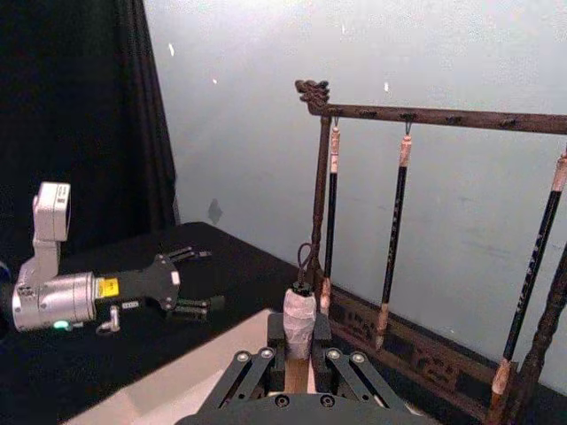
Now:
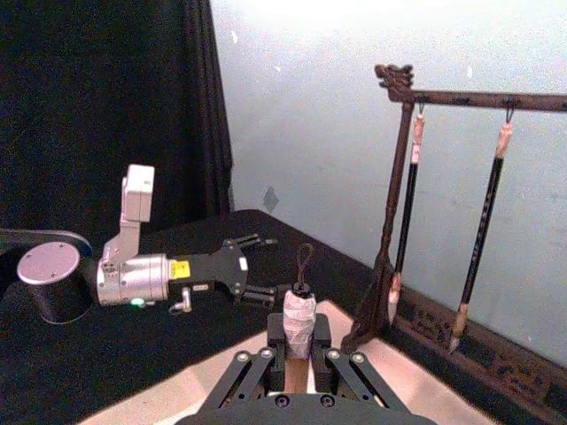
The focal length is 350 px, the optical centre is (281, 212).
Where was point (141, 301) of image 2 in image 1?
[65, 323]
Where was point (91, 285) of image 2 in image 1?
[7, 311]
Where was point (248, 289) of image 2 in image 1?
[180, 303]
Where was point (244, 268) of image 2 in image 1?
[176, 282]
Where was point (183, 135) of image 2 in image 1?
[122, 149]
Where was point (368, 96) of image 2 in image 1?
[299, 109]
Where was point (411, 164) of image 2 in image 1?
[331, 173]
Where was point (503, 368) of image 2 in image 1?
[421, 361]
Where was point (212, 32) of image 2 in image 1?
[148, 44]
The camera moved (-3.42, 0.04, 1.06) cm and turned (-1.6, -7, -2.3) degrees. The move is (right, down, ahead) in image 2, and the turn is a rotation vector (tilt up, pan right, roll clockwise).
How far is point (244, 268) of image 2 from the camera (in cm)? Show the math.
Same point in image 1: (176, 282)
Lens distortion: small
Corrected for the turn = (176, 282) rotated by (1.6, 7, 2.3) degrees = (219, 267)
Shift in x = 219 - 244 = -25 px
Pixels from centre = 219 - 281 = -62 px
Depth = (focal length × move right - pixels from centre × move ahead) / shift = (350 × (-3.42) - (-62) × 1.06) / (-25) = (-1197 - (-65.72)) / (-25) = -1131.28 / (-25) = 45.3 cm
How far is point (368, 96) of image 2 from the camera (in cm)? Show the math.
Same point in image 1: (299, 109)
Lens distortion: small
Corrected for the turn = (299, 109) rotated by (1.6, 7, 2.3) degrees = (347, 98)
Shift in x = 347 - 368 = -21 px
Pixels from centre = 347 - 281 = 66 px
Depth = (focal length × move right - pixels from centre × move ahead) / shift = (350 × (-3.42) - 66 × 1.06) / (-21) = (-1197 - 69.96) / (-21) = -1266.96 / (-21) = 60.3 cm
